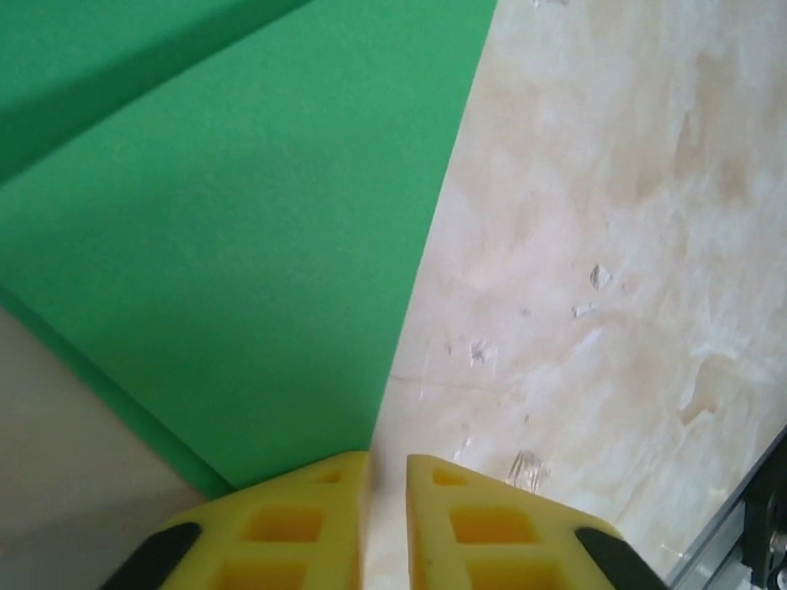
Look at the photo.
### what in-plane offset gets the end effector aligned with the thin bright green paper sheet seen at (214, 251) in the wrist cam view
left: 24 mm / up: 49 mm

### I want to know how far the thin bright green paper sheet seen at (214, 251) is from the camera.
66 mm

